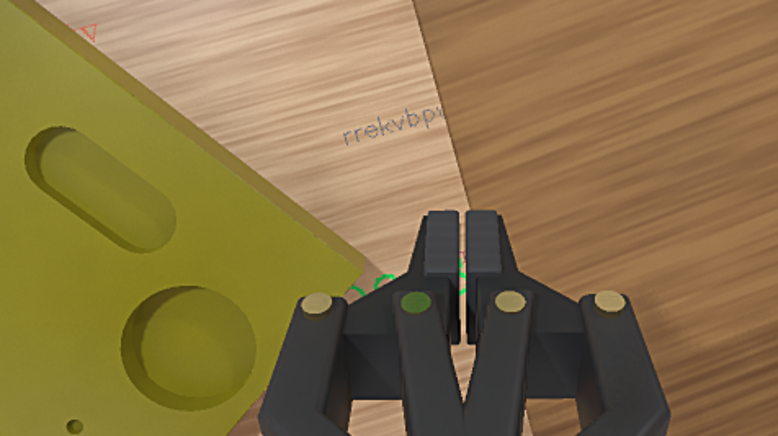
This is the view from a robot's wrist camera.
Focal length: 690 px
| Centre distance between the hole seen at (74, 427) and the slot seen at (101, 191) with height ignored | 9.1 cm |
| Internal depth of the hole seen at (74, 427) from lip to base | 0.3 cm |
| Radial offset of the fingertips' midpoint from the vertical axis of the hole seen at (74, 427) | 16.7 cm |
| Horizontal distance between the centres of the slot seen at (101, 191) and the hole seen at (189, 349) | 6.7 cm |
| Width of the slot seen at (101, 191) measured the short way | 2.5 cm |
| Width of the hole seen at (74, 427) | 0.6 cm |
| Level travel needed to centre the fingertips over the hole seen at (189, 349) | 11.5 cm |
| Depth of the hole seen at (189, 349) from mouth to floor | 1.1 cm |
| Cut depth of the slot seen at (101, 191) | 0.7 cm |
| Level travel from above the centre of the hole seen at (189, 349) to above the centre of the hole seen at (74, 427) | 5.2 cm |
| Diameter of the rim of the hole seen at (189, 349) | 5.0 cm |
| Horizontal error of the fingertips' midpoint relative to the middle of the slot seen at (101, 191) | 11.9 cm |
